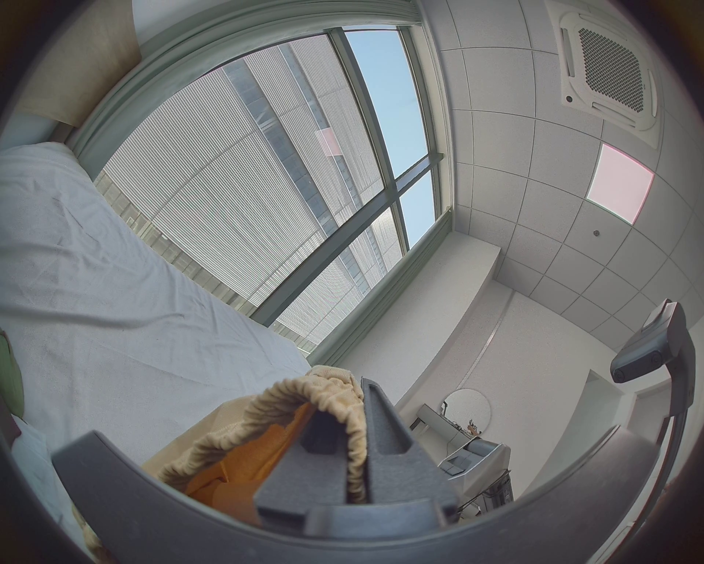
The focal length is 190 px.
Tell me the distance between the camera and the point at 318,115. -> about 3.3 feet
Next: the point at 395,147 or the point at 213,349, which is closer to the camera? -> the point at 213,349
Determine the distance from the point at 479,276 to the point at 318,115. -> about 7.8 feet
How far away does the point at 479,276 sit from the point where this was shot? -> about 6.9 feet
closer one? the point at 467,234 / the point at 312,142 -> the point at 312,142
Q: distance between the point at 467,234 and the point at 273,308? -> about 8.8 feet
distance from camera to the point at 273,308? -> about 4.4 feet
